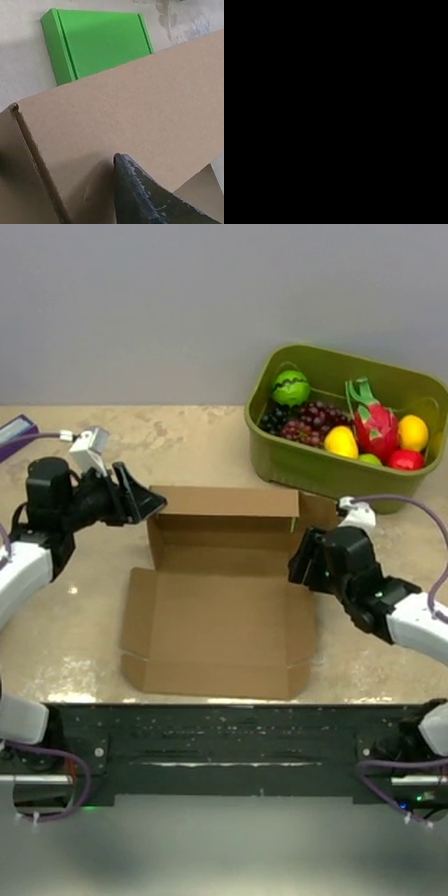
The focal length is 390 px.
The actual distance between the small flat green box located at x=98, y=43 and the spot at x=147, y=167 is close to 0.250 meters.
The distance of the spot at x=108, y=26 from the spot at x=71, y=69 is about 0.080 meters.
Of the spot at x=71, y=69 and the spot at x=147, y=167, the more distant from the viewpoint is the spot at x=71, y=69.
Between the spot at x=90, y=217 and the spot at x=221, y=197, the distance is 0.390 meters.
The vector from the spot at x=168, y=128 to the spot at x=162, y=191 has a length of 0.075 meters.
